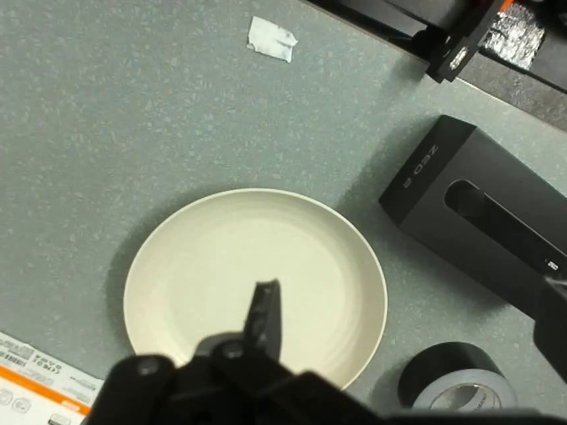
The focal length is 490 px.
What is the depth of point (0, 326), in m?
0.493
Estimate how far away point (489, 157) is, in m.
0.385
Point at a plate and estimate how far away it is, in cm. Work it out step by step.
Pixel: (218, 265)
Endpoints: (131, 263), (387, 299)
Size in the image = sqrt((387 - 131)**2 + (299 - 263)**2) = 259 px
Actual size ~ 24.4 cm
Distance from the camera = focal length * actual size / size in the image = 490 * 24.4 / 259 = 46.2 cm
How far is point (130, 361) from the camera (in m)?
0.108
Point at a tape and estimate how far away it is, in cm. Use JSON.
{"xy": [443, 367], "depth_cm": 50.4}
